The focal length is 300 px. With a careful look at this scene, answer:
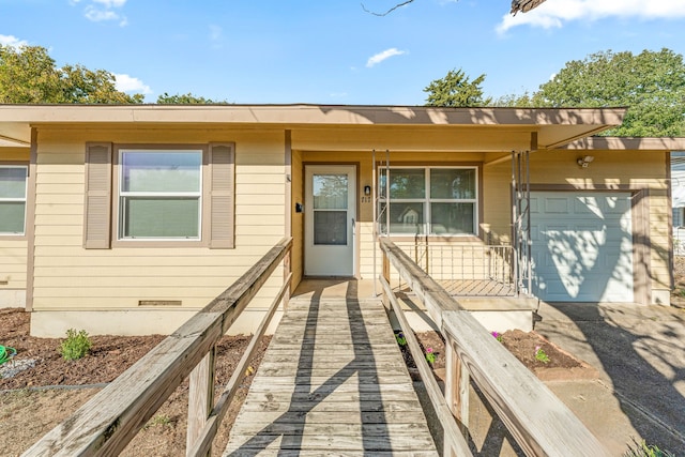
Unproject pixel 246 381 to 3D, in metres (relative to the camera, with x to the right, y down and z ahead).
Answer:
(-0.95, 1.53, 2.98)

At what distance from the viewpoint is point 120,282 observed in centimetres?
419

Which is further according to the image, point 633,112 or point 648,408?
point 633,112

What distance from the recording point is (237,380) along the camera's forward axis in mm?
1641

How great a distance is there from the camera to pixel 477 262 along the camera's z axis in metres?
5.43

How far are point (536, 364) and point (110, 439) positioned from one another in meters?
3.99

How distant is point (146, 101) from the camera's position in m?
20.2

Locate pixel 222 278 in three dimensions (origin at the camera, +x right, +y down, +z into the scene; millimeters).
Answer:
(-1702, 711, 4230)

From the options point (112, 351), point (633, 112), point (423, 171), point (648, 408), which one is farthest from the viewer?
point (633, 112)

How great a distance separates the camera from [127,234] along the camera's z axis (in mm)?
4238

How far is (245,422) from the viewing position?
1957mm

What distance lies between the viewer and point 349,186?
5520mm

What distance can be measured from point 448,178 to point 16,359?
6.58 metres

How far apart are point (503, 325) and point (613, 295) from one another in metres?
3.14

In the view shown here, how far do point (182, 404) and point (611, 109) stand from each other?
18.7 ft

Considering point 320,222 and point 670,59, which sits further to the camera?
point 670,59

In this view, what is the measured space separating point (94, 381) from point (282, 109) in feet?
11.9

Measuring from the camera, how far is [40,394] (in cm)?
281

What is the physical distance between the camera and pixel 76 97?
52.2 ft

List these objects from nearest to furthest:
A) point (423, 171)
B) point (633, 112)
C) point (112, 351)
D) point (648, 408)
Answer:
point (648, 408), point (112, 351), point (423, 171), point (633, 112)

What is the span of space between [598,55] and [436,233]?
33223 mm

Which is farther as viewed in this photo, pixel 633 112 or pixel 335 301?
pixel 633 112

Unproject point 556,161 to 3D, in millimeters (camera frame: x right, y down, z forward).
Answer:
(3967, -1253, 5562)
